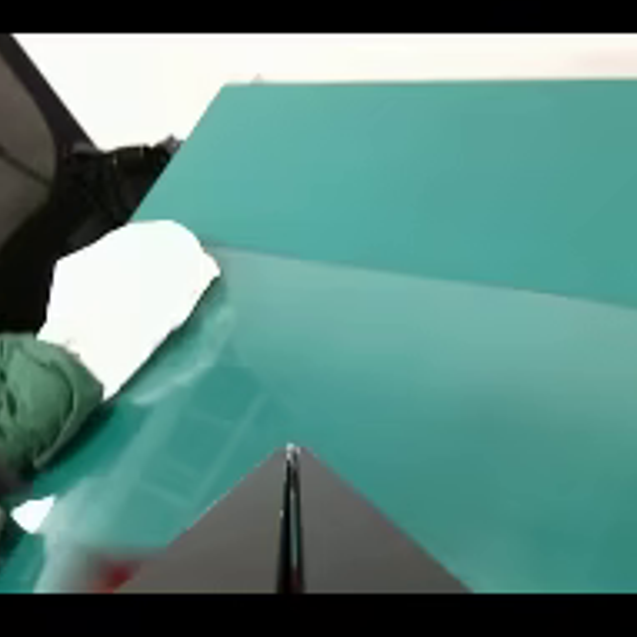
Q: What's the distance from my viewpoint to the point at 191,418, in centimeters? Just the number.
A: 84.5
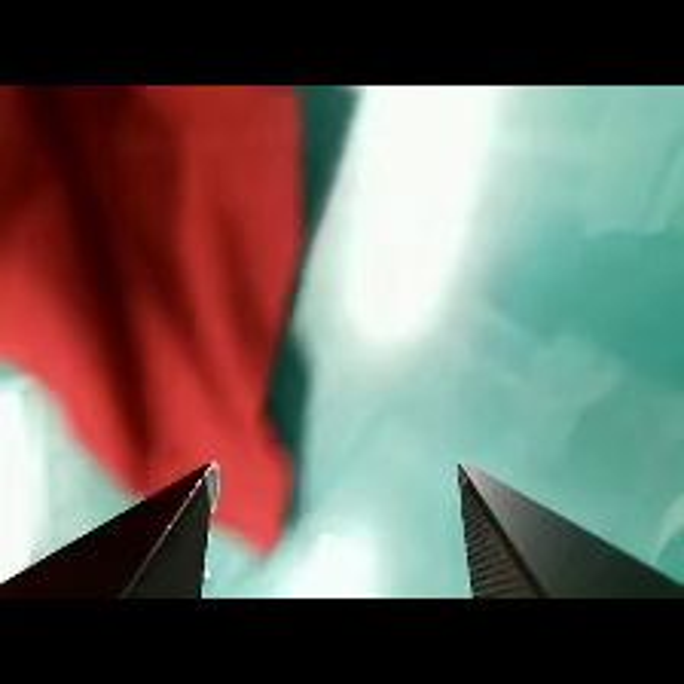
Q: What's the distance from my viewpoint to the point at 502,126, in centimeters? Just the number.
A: 20.1
